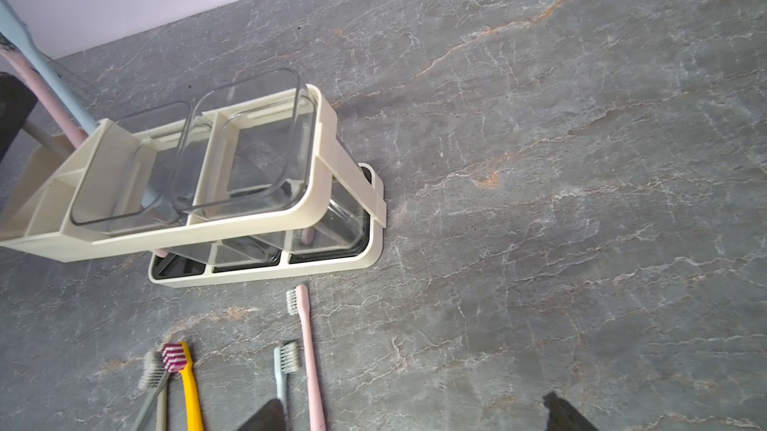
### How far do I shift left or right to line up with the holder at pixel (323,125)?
About 2.1 inches left.

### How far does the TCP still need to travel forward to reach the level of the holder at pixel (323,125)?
Roughly 4.7 inches.

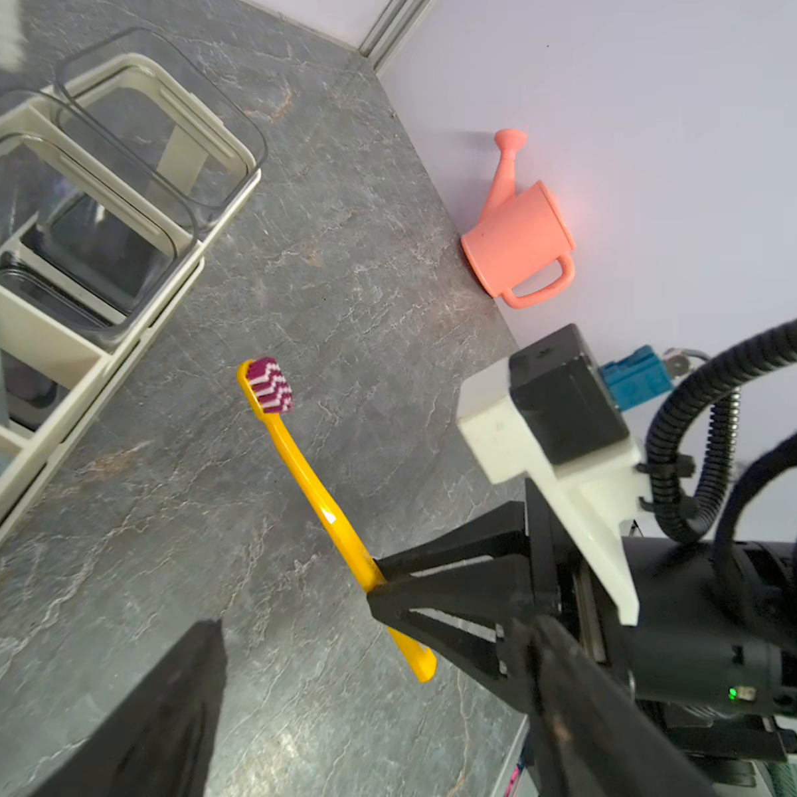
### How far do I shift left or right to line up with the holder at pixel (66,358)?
About 3.8 inches left.

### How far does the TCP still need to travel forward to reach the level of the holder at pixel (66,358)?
Roughly 2.8 inches.

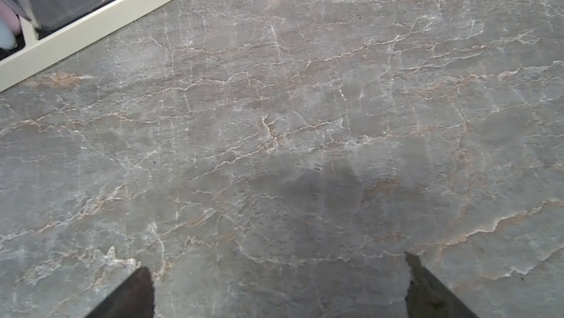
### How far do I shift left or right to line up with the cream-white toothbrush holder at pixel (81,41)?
About 5.7 inches left.

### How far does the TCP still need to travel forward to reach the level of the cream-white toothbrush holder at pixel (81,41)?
Roughly 6.0 inches.

